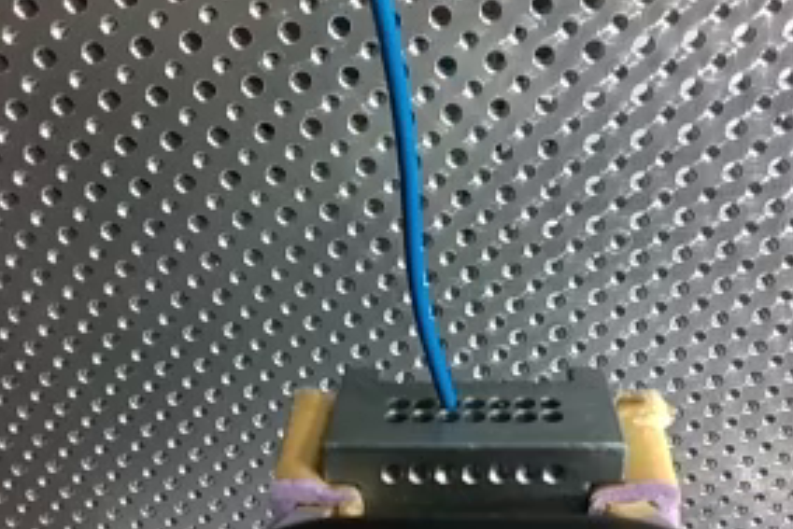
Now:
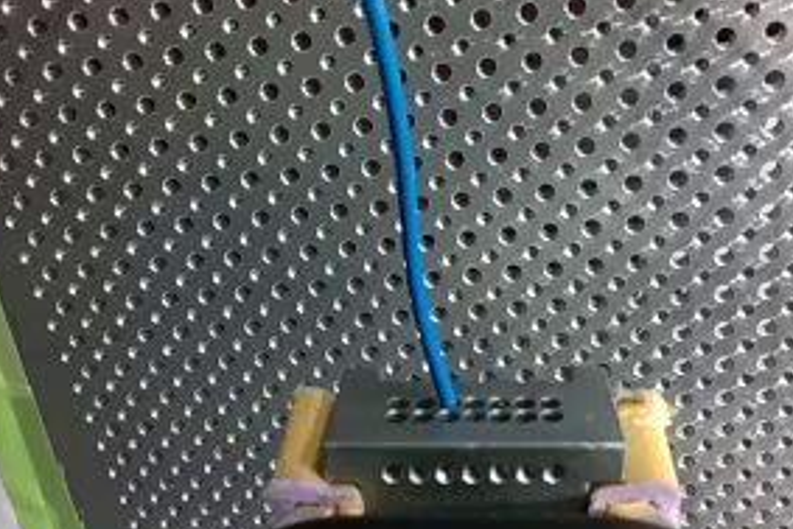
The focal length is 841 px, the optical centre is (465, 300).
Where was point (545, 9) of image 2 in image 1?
out of view
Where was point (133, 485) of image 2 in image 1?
out of view
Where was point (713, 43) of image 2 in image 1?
out of view
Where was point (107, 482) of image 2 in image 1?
out of view
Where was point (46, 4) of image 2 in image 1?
out of view
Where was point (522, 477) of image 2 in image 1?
moved
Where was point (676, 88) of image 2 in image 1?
out of view
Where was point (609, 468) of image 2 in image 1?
on the gripper
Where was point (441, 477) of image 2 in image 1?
moved
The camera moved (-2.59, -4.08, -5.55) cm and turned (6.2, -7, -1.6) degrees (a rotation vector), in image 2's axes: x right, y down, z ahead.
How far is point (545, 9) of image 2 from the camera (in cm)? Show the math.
In image 1: out of view, so can't triangulate
Depth ≈ 35.5 cm
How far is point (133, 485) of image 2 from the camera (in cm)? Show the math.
In image 1: out of view, so can't triangulate
Depth ≈ 50.6 cm
